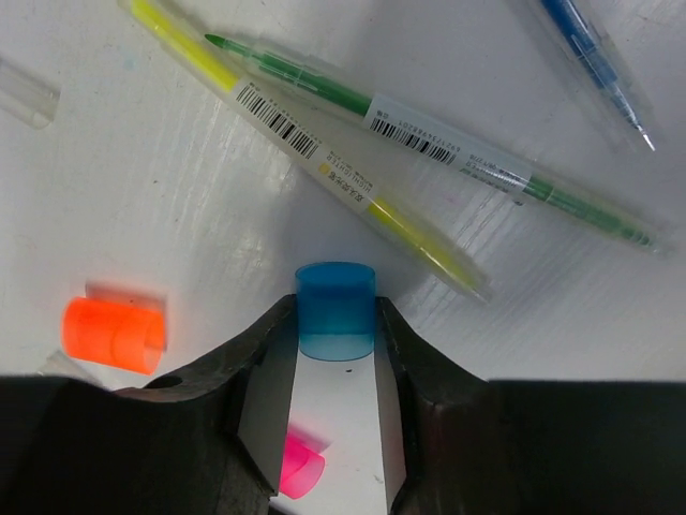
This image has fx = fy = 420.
- Need the farther of the spot at <505, 281> and the spot at <207, 46> from the camera.
- The spot at <505, 281>.
- Estimate depth: the spot at <14, 332>.
- About 16.9 centimeters.
- What depth would a depth sensor at the camera report for the spot at <177, 344>?
- About 16.5 centimeters.
- Tell me the distance between the camera and the spot at <245, 271>.
- About 14.6 centimeters.
- I want to know how far the spot at <479, 26> is from the camera.
- About 10.6 centimeters.
- What is the depth value of the spot at <659, 93>?
- About 11.1 centimeters.
